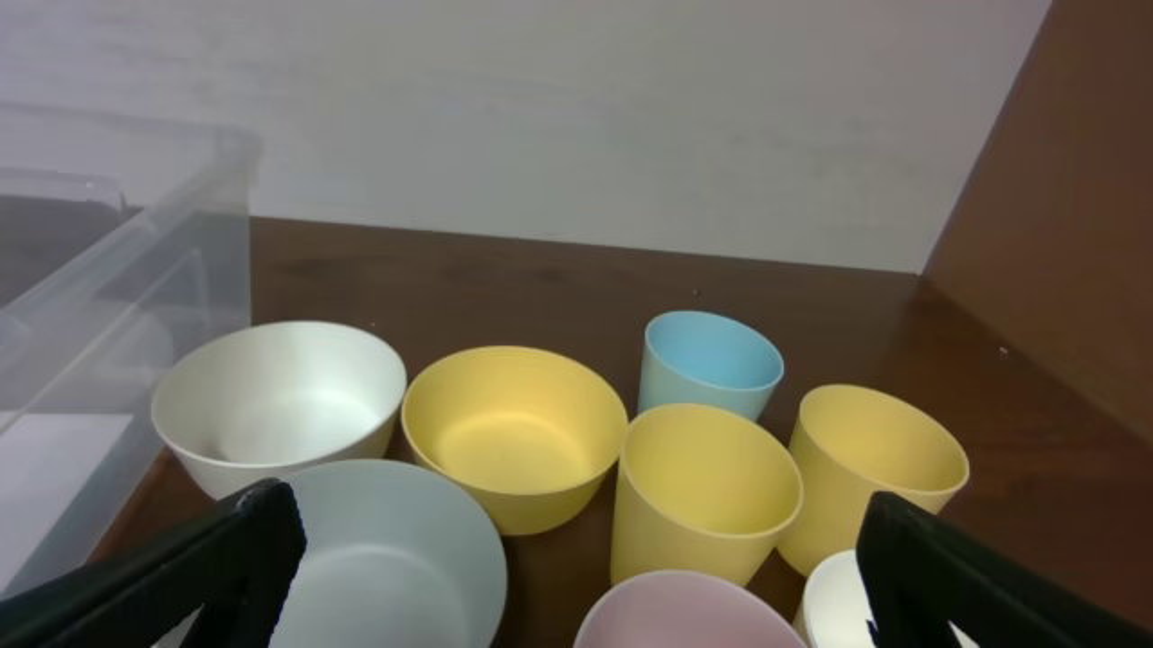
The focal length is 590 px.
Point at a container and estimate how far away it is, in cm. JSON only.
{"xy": [278, 398], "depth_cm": 34.3}
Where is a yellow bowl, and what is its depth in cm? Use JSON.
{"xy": [514, 416], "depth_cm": 36.7}
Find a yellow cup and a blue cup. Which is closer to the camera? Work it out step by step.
Yellow cup: at (710, 477), depth ≈ 28.0 cm
Blue cup: at (714, 362), depth ≈ 35.3 cm
Comparison: 28.0 < 35.3
Answer: yellow cup
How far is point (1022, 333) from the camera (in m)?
0.557
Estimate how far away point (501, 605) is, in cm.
21.6
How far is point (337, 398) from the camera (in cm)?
35.1
